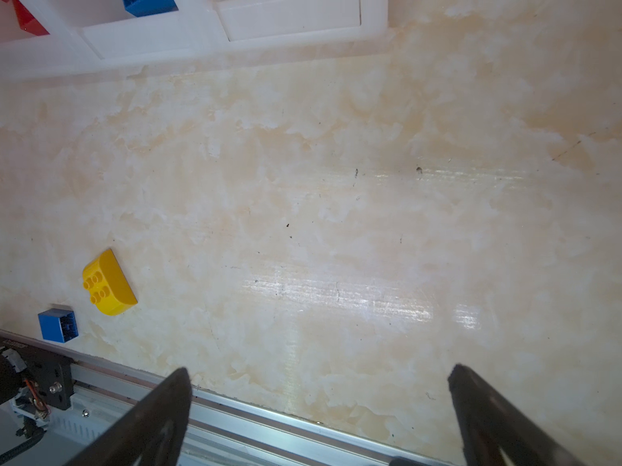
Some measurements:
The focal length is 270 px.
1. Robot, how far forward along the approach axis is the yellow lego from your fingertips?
Along where the gripper points, the separation between its tips and the yellow lego is 16.2 centimeters.
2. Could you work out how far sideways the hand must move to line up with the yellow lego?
Seen from the wrist camera, the yellow lego is offset from the fingertips by 21.5 centimeters left.
